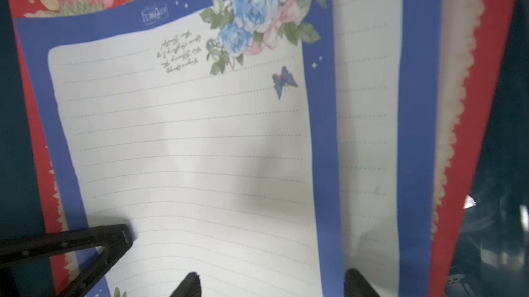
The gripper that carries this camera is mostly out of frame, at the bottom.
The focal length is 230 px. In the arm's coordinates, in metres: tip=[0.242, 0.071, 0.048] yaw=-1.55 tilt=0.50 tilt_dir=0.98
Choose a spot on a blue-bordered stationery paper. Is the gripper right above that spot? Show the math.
Blue-bordered stationery paper: pixel (191, 163)
Where the gripper would land: (293, 246)
Offset right in the picture ≈ -0.053 m
Offset up in the picture ≈ 0.038 m
Picture right, in the arm's axes = (cos(yaw), sin(yaw)) = (cos(-1.55), sin(-1.55)) = (0.021, -1.000)
Picture up, in the arm's axes = (-sin(yaw), cos(yaw)) = (1.000, 0.021)
Move = offset right × picture right + offset up × picture up = -0.053 × (0.021, -1.000) + 0.038 × (1.000, 0.021) = (0.037, 0.054) m
Goal = tip + move = (0.242, 0.071) + (0.037, 0.054) = (0.279, 0.125) m
Length of the move = √(0.037² + 0.054²) = 0.065 m
Lined up (within 0.02 m)? 0.065 ≥ 0.02, so no
